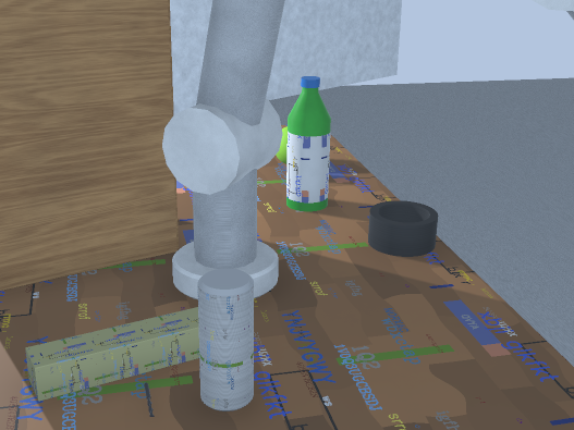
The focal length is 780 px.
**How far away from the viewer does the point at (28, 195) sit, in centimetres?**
Approx. 97.0cm.

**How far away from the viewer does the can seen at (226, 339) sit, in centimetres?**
Approx. 73.6cm.

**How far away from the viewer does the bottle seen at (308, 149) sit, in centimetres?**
Approx. 123.0cm.

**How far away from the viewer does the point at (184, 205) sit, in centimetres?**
Approx. 128.6cm.

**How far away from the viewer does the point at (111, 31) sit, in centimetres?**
Approx. 95.7cm.

